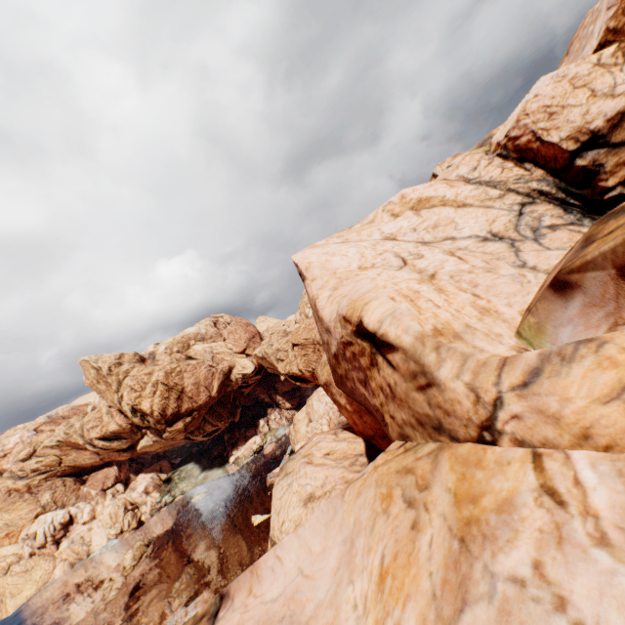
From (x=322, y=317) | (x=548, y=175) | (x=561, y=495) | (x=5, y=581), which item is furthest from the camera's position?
(x=5, y=581)

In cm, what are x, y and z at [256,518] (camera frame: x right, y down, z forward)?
(-947, 3468, 5272)

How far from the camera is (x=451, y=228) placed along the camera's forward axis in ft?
49.4

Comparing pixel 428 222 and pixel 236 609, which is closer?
pixel 236 609

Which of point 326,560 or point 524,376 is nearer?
point 524,376

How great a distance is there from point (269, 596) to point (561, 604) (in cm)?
579

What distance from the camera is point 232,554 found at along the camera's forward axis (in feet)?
154

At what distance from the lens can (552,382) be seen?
5.50 metres

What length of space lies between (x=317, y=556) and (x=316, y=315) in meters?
7.30

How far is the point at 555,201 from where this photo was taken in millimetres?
15086

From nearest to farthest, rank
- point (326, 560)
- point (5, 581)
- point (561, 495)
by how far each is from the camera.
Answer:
point (561, 495) < point (326, 560) < point (5, 581)

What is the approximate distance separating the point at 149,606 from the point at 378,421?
56627 mm

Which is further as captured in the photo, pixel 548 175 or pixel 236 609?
pixel 548 175

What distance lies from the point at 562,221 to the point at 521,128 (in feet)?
17.8

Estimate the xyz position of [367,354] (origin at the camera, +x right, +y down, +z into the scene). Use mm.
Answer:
(1658, 1277, 9391)

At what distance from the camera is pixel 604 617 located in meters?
3.25

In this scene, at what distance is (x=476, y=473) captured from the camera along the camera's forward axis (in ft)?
19.2

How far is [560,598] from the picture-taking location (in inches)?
142

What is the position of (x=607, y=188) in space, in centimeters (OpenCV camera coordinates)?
(1287, -538, 1361)

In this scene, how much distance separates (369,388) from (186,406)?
246 feet

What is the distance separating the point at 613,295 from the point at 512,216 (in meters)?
10.4

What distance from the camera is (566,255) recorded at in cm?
877

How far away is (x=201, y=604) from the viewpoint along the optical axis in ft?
130
